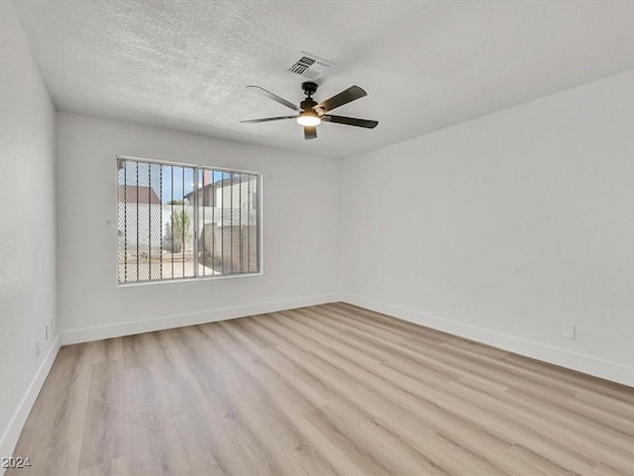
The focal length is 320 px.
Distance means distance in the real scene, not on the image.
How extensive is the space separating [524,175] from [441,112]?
112 centimetres

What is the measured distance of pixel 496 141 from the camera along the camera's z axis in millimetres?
3622

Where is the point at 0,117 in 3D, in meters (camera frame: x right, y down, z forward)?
(-1.72, -0.66, 1.80)

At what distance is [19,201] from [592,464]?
3813mm

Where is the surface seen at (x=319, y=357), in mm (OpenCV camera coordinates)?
(27, 1232, 3339)

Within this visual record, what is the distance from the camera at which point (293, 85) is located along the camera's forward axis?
9.87ft

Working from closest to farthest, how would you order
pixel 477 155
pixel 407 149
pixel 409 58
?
pixel 409 58, pixel 477 155, pixel 407 149

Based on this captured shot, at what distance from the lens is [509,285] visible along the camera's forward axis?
3507mm

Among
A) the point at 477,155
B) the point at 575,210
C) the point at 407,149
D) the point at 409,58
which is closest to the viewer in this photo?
the point at 409,58

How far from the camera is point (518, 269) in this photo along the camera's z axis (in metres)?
3.43

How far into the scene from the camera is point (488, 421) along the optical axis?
7.12 feet

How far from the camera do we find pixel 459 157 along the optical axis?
158 inches

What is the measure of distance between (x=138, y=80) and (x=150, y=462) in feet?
9.74

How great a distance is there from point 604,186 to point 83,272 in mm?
5451

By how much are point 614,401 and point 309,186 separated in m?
4.57

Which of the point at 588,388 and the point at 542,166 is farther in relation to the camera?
the point at 542,166

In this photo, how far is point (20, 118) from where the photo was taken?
2197 millimetres

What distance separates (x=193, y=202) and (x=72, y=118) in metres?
1.60

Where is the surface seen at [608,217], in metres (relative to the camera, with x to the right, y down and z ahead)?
(2.58, -0.18, 2.79)

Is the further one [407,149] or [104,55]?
[407,149]

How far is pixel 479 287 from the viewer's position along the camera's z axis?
3795mm

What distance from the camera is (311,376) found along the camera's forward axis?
9.52 feet

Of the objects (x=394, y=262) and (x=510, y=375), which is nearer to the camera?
(x=510, y=375)
